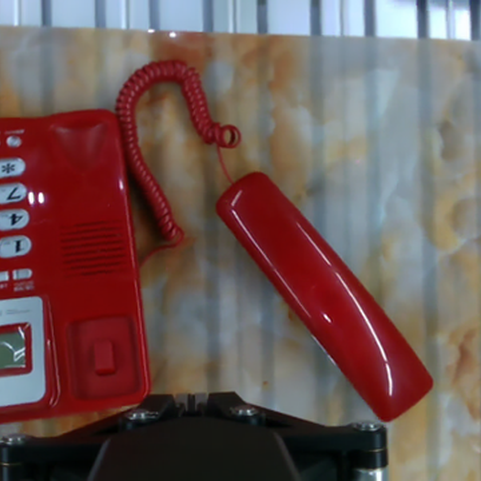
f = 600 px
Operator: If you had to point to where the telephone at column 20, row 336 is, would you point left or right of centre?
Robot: left
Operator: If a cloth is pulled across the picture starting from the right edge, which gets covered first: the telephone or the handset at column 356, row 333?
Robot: the handset
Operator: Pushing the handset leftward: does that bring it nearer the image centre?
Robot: yes
